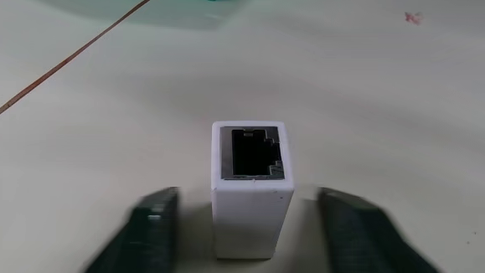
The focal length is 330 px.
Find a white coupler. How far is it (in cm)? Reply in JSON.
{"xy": [251, 189], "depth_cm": 7.3}
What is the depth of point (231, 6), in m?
0.178
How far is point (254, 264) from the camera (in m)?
0.092
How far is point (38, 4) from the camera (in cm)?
17.5
